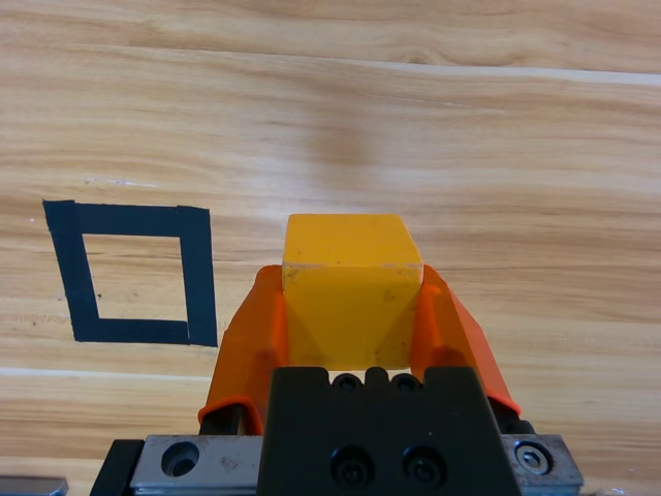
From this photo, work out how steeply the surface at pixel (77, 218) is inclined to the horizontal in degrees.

0°

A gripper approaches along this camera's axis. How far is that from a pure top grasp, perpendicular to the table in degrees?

22°

